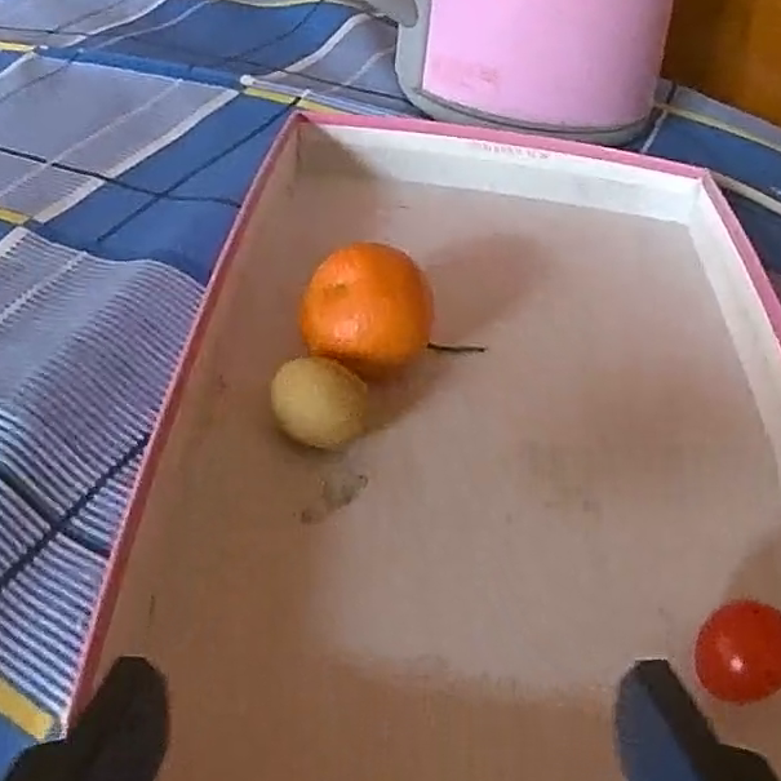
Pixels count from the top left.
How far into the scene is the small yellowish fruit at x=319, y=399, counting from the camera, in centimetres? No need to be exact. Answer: ~21 cm
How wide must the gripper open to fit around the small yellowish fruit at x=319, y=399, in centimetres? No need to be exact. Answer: ~3 cm
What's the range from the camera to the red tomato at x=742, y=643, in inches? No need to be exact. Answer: ~7 in
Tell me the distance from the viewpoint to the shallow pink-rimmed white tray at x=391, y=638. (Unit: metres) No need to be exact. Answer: ~0.19 m
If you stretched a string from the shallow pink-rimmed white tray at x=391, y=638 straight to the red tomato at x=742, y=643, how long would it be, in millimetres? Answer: ~85 mm
